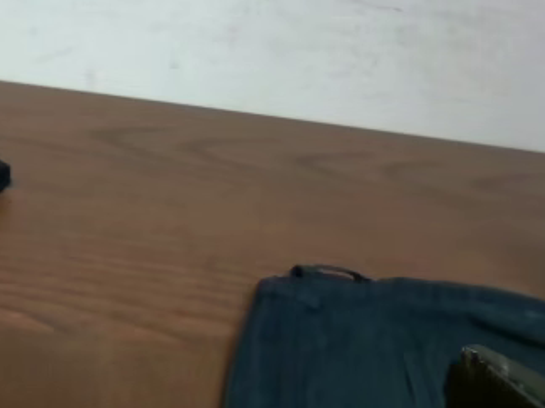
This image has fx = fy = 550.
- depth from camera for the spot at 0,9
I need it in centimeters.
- 49.9 cm
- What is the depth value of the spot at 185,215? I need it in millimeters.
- 424 mm
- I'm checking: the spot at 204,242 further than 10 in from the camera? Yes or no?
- Yes
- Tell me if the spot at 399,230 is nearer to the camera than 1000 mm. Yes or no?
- Yes
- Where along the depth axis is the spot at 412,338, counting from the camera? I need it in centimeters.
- 35.3 cm
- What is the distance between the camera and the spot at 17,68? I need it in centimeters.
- 53.4 cm
